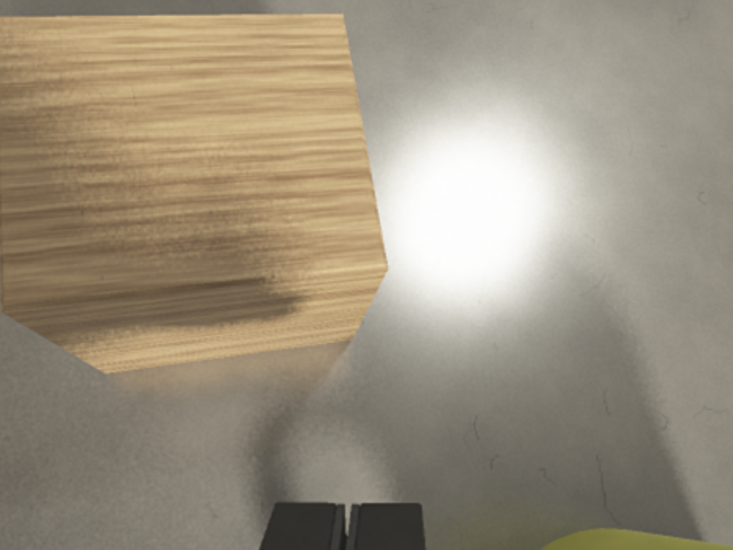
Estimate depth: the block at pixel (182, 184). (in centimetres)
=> approx. 11.6 centimetres
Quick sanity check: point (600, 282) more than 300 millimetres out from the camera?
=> no
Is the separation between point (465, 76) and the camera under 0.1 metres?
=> no
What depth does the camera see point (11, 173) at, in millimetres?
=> approx. 113 millimetres
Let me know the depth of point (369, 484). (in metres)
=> approx. 0.166 metres
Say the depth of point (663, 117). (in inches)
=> approx. 8.6 inches
